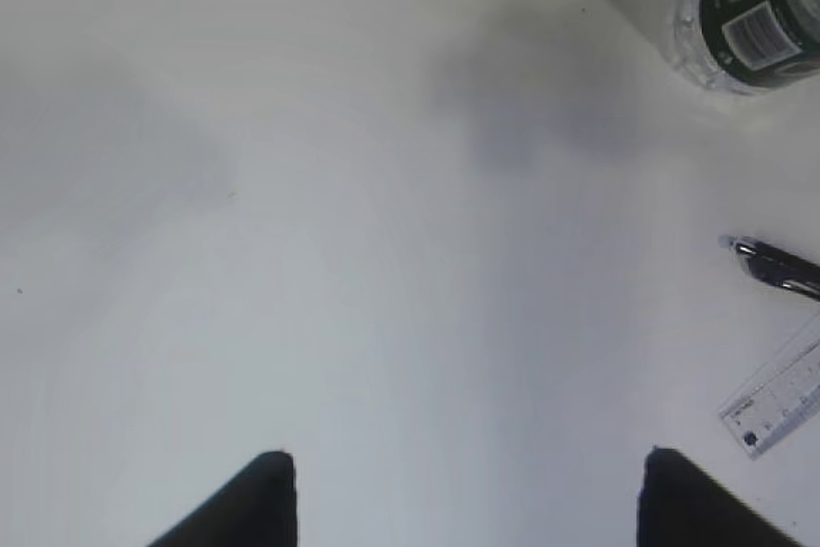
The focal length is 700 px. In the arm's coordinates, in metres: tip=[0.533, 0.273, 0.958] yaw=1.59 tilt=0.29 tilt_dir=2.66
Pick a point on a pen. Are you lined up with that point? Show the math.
Pen: pixel (773, 267)
Spot straight below the gripper: (403, 340)
Offset right in the picture: about 0.165 m
Offset up in the picture: about 0.032 m
Picture right, in the arm's axes = (cos(yaw), sin(yaw)) = (cos(1.59), sin(1.59)) = (-0.019, 1.000)
Picture up, in the arm's axes = (-sin(yaw), cos(yaw)) = (-1.000, -0.019)
Move = offset right * picture right + offset up * picture up = 0.165 * (-0.019, 1.000) + 0.032 * (-1.000, -0.019) = (-0.035, 0.164) m
Goal = tip + move = (0.533, 0.273) + (-0.035, 0.164) = (0.498, 0.437) m
Length of the move = sqrt((-0.035)^2 + 0.164^2) = 0.168 m
Lined up (within 0.02 m)? 0.168 >= 0.02, so no
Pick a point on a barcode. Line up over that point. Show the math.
Barcode: pixel (758, 39)
Spot straight below the gripper: (403, 340)
Offset right in the picture: about 0.121 m
Offset up in the picture: about 0.114 m
Picture right, in the arm's axes = (cos(yaw), sin(yaw)) = (cos(1.59), sin(1.59)) = (-0.019, 1.000)
Picture up, in the arm's axes = (-sin(yaw), cos(yaw)) = (-1.000, -0.019)
Move = offset right * picture right + offset up * picture up = 0.121 * (-0.019, 1.000) + 0.114 * (-1.000, -0.019) = (-0.116, 0.119) m
Goal = tip + move = (0.533, 0.273) + (-0.116, 0.119) = (0.417, 0.392) m
Length of the move = sqrt((-0.116)^2 + 0.119^2) = 0.166 m
Lined up before moving (within 0.02 m)? 0.166 >= 0.02, so no
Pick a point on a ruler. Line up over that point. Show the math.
Ruler: pixel (760, 416)
Spot straight below the gripper: (403, 340)
Offset right in the picture: about 0.165 m
Offset up in the picture: about -0.038 m
Picture right, in the arm's axes = (cos(yaw), sin(yaw)) = (cos(1.59), sin(1.59)) = (-0.019, 1.000)
Picture up, in the arm's axes = (-sin(yaw), cos(yaw)) = (-1.000, -0.019)
Move = offset right * picture right + offset up * picture up = 0.165 * (-0.019, 1.000) + (-0.038) * (-1.000, -0.019) = (0.035, 0.166) m
Goal = tip + move = (0.533, 0.273) + (0.035, 0.166) = (0.568, 0.439) m
Length of the move = sqrt(0.035^2 + 0.166^2) = 0.170 m
Lined up before moving (within 0.02 m)? 0.170 >= 0.02, so no
